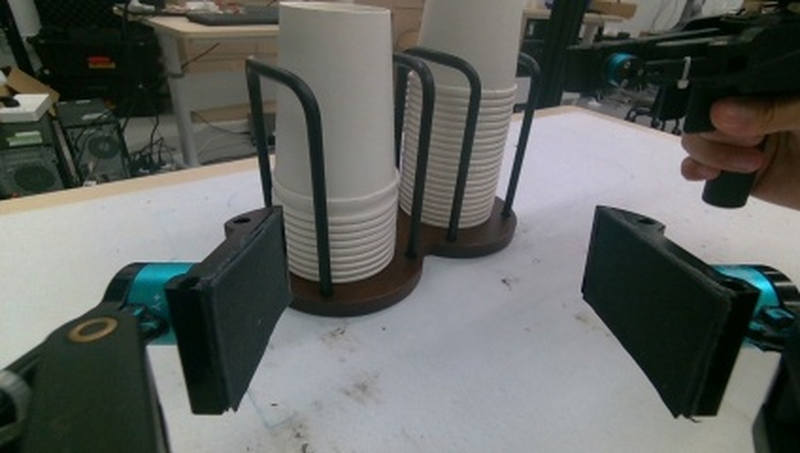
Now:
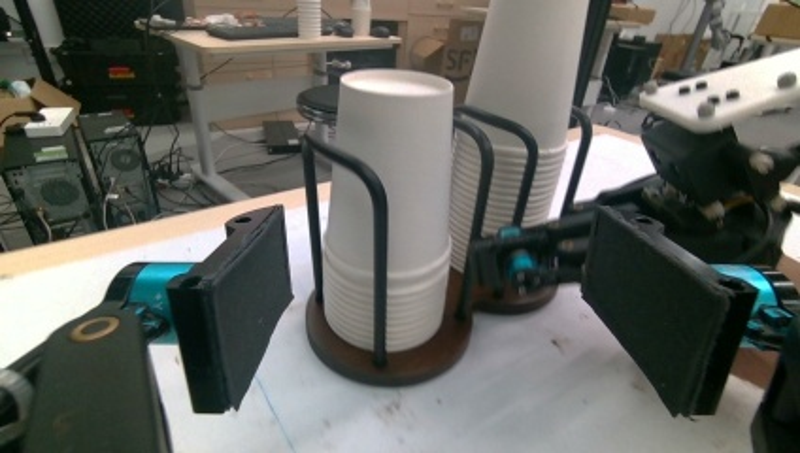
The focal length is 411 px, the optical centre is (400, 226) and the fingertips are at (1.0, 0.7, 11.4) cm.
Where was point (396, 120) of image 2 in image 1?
[332, 39]
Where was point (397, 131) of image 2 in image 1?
[334, 51]
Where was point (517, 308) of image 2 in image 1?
[470, 252]
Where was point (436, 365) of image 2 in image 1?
[384, 295]
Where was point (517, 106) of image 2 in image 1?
[464, 48]
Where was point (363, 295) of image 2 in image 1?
[305, 222]
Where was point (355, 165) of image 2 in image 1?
[290, 79]
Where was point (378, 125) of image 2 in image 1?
[314, 44]
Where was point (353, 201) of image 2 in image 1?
[291, 121]
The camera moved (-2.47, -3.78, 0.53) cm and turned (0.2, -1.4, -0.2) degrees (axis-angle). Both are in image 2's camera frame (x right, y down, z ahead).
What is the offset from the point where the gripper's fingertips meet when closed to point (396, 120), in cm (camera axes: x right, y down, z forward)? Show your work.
Same point in image 1: (332, 39)
Lens distortion: small
Corrected for the turn = (332, 39) rotated by (-0.2, 1.4, 0.2) degrees = (343, 41)
Parallax in y = 41 - 120 = -79 px
Pixels from centre = 41 - 226 = -185 px
Depth = (focal length * move down - pixels from centre * move ahead) / parallax = (411 * (-3.78) - (-185) * 0.53) / (-79) = (-1553.58 - (-98.05)) / (-79) = -1455.53 / (-79) = 18.4 cm
Right of the camera = (x - centre x) * depth / focal length = (396 - 400) * 18.4 / 411 = -0.2 cm
Down from the camera = (y - centre y) * depth / focal length = (120 - 226) * 18.4 / 411 = -4.7 cm
From the fingertips = (right, down, depth) - fingertips = (-0.2, -4.7, 18.4) - (1.0, 0.7, 11.4) = (-1.2, -5.4, 7.0) cm
Would the fingertips close on that exact spot? no
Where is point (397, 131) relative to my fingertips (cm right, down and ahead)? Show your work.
Same point in image 1: (334, 51)
Lens distortion: small
Corrected for the turn = (334, 51) rotated by (-0.2, 1.4, 0.2) degrees = (345, 53)
Parallax in y = 53 - 131 = -78 px
Pixels from centre = 53 - 226 = -173 px
Depth = (focal length * move down - pixels from centre * move ahead) / parallax = (411 * (-3.78) - (-173) * 0.53) / (-78) = (-1553.58 - (-91.69)) / (-78) = -1461.89 / (-78) = 18.7 cm
Right of the camera = (x - centre x) * depth / focal length = (397 - 400) * 18.7 / 411 = -0.1 cm
Down from the camera = (y - centre y) * depth / focal length = (131 - 226) * 18.7 / 411 = -4.3 cm
From the fingertips = (right, down, depth) - fingertips = (-0.1, -4.3, 18.7) - (1.0, 0.7, 11.4) = (-1.1, -5.0, 7.3) cm
Would the fingertips close on that exact spot? no
